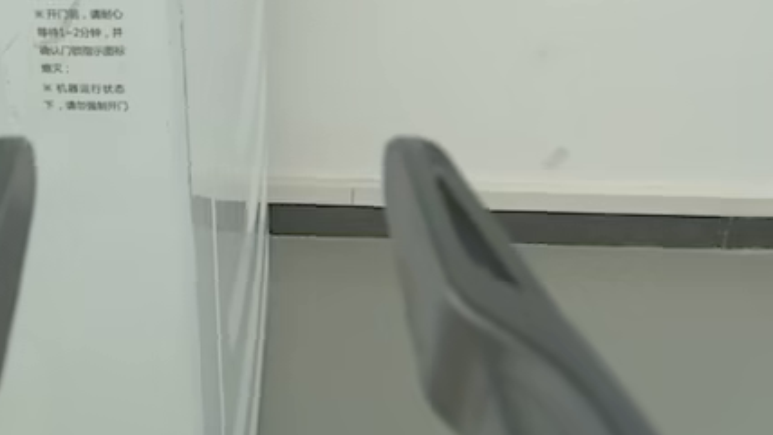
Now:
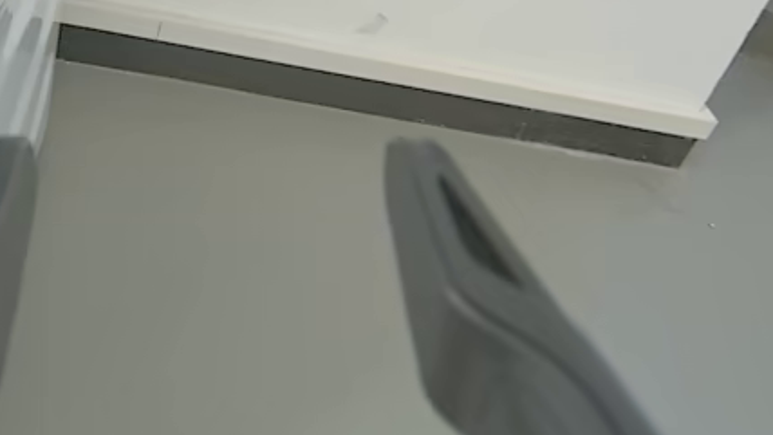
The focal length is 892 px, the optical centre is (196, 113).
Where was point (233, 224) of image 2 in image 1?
hidden
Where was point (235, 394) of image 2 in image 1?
out of view
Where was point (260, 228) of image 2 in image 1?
hidden
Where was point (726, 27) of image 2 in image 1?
out of view
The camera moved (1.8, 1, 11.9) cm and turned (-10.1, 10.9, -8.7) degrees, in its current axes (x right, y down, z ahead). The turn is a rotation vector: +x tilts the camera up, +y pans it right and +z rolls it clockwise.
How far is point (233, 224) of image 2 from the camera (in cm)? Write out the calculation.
In image 1: hidden, so can't triangulate
Estimated depth ~ 79.0 cm
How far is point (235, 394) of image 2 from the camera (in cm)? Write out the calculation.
In image 1: out of view, so can't triangulate
Estimated depth ~ 64.9 cm
